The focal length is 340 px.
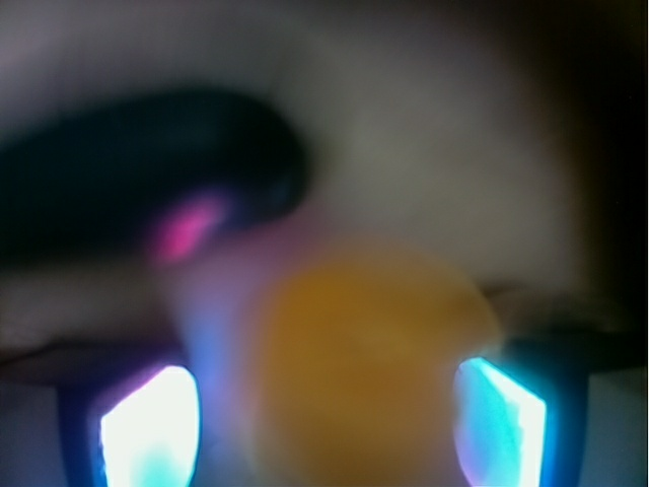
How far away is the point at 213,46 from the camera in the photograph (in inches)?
2.49

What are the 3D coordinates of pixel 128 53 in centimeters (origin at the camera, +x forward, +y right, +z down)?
(6.1, -3.5, -3.7)

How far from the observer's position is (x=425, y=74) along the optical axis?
6.8 centimetres

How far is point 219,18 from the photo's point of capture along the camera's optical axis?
2.42 inches

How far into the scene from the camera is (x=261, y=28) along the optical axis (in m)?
0.063

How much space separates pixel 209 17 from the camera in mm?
61

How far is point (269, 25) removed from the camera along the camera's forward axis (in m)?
0.063

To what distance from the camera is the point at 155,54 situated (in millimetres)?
62

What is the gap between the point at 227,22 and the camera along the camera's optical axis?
2.44 inches

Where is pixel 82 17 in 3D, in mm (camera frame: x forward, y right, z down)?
(56, -42, -43)

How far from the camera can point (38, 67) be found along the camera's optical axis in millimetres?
57

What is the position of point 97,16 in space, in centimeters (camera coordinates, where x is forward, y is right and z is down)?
(5.7, -3.9, -4.3)
